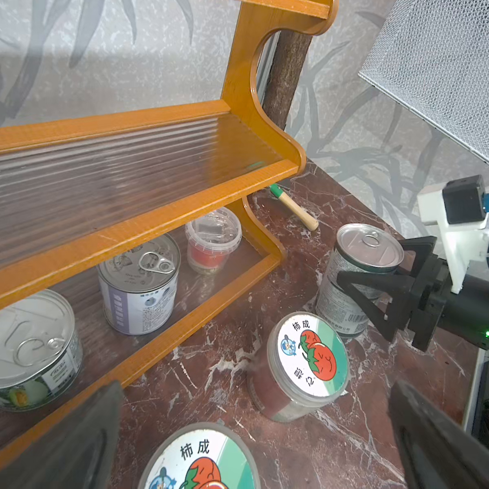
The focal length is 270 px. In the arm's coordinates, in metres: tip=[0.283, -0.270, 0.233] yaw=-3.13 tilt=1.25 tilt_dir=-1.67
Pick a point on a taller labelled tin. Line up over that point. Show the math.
Taller labelled tin: at (138, 276)
Where the gripper would land: (192, 461)
Gap right in the picture ~ -0.069 m
Gap up in the picture ~ 0.124 m
Picture right, in the arm's axes = (cos(yaw), sin(yaw)) = (cos(-3.13), sin(-3.13)) = (-1.000, -0.012)
Picture up, in the arm's axes = (-sin(yaw), cos(yaw)) = (0.012, -1.000)
Move = gap right * picture right + gap up * picture up = -0.069 * (-1.000, -0.012) + 0.124 * (0.012, -1.000) = (0.070, -0.123) m
Target = tip + move = (0.283, -0.270) + (0.070, -0.123) = (0.353, -0.393) m
Distance to move = sqrt(0.070**2 + (-0.123)**2) = 0.142 m
Lined up before the move (within 0.02 m)? 0.142 >= 0.02, so no
